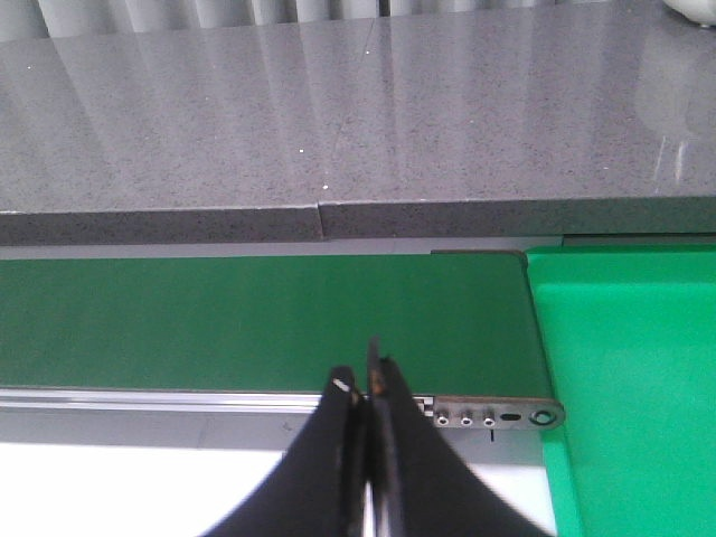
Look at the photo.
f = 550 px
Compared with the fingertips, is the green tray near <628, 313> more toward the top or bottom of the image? top
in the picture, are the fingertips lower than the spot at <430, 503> no
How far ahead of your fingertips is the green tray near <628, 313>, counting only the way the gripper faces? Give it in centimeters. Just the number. 34.4
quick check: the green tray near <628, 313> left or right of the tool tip right
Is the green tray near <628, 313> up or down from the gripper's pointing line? down
